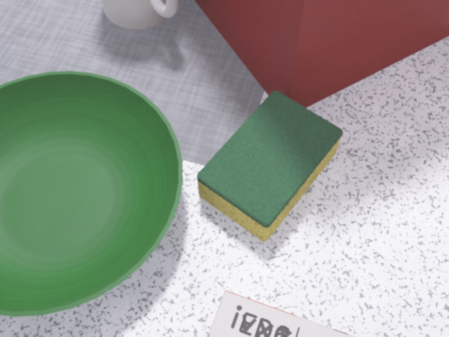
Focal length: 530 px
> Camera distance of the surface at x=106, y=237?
38.5 centimeters
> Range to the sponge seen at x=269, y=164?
38.1 centimeters
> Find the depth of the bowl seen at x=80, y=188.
40.5 centimeters
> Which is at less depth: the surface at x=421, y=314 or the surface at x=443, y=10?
the surface at x=421, y=314
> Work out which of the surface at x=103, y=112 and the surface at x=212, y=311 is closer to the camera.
the surface at x=212, y=311
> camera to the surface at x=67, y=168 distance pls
41.4 centimeters
